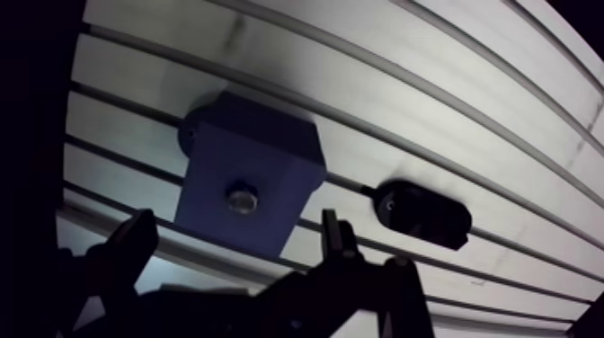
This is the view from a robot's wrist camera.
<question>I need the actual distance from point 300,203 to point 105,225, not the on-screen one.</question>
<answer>0.207m.</answer>
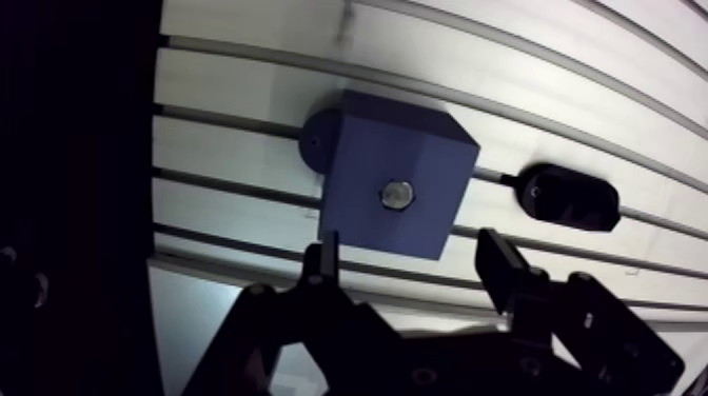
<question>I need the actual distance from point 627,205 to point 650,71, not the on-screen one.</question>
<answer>0.123m.</answer>
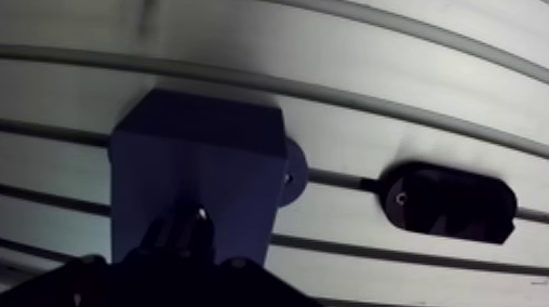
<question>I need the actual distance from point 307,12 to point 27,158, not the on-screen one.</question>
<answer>0.199m.</answer>
